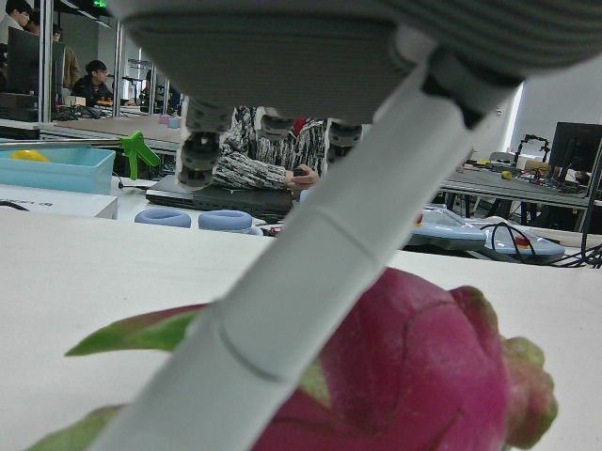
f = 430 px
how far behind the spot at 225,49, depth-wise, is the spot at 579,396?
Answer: The spot at 579,396 is 8.4 inches farther back.
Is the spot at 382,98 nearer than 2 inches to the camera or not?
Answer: no
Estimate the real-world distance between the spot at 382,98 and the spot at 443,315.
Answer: My estimate is 3.1 inches.
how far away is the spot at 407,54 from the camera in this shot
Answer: The spot at 407,54 sits about 2.8 inches away.
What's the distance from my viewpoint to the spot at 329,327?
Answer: Estimated at 2.5 inches.
